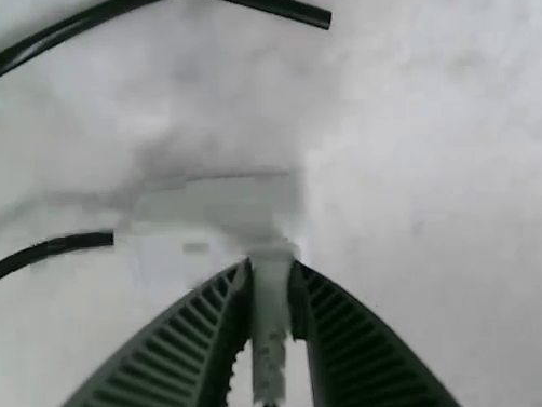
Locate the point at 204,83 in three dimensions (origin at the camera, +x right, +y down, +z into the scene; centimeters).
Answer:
(-1.9, -3.5, 14.2)

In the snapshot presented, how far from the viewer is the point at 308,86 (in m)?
0.141

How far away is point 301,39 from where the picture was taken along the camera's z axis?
13.6 cm

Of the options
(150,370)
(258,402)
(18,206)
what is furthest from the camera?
(18,206)

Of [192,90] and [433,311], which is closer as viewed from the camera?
[192,90]

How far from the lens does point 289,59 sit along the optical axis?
0.453 ft

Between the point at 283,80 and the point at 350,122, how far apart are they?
0.078ft

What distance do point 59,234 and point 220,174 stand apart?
59 millimetres

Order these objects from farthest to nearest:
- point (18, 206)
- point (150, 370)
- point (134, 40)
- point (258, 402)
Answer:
point (18, 206)
point (134, 40)
point (258, 402)
point (150, 370)

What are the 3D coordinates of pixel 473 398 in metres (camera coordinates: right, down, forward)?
(0.079, 0.076, 0.190)

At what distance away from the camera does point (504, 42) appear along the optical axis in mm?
133

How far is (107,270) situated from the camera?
0.171 meters

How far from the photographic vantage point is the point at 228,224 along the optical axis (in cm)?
14.5

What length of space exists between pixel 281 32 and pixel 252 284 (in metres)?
0.070

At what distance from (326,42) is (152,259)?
0.277 feet

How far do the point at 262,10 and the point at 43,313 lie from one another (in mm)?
131

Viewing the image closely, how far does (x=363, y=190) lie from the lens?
15.4 centimetres

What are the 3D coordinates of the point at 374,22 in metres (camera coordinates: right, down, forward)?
(0.028, -0.050, 0.133)

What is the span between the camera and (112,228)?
0.164m

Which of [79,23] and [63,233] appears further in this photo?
[63,233]

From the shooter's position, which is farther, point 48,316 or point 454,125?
point 48,316

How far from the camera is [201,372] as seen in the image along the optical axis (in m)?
0.091

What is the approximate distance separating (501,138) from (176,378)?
0.115m
